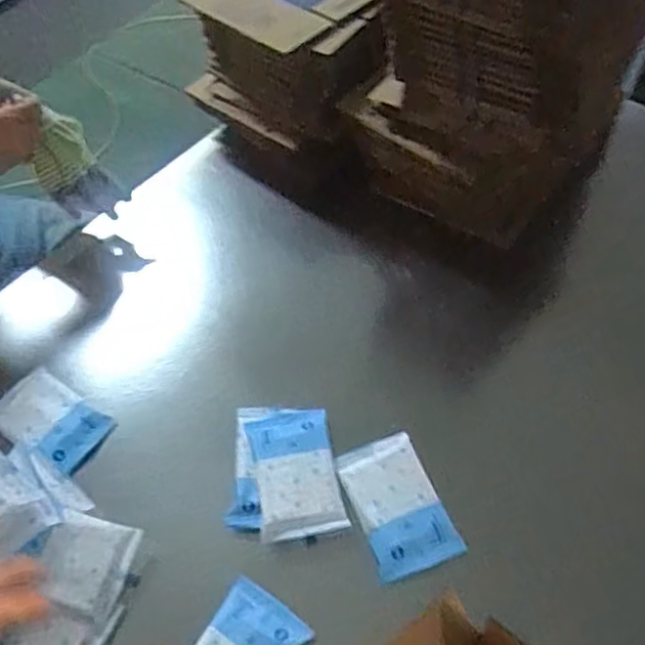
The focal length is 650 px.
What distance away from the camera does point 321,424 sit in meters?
0.685

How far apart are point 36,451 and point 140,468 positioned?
0.359 ft

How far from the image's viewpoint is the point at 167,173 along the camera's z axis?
962 mm

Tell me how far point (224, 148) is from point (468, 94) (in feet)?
1.298

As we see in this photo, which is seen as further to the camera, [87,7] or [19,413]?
[87,7]

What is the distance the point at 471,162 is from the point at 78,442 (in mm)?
553

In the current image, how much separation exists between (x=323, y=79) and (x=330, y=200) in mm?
155

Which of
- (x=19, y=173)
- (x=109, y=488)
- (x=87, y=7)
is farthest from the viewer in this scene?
(x=87, y=7)

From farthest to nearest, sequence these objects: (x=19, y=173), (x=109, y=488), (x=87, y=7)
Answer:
(x=87, y=7), (x=19, y=173), (x=109, y=488)

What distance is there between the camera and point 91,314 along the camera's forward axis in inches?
32.59

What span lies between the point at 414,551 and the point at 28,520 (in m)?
0.366

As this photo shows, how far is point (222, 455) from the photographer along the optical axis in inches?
28.95

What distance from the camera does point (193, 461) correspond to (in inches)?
28.70

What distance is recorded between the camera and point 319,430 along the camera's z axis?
68.0cm

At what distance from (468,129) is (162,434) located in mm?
489

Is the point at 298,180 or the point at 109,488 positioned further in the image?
the point at 298,180

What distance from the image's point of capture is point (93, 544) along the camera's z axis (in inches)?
24.45

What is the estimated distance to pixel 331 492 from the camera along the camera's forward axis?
0.645m

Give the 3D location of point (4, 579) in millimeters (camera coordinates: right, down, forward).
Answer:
(-211, 170, 427)

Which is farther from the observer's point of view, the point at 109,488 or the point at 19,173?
the point at 19,173

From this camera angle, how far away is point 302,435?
676 millimetres

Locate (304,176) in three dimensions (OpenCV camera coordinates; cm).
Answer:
(-2.5, -20.1, 88.7)

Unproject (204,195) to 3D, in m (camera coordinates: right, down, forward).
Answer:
(-0.167, -0.180, 0.917)
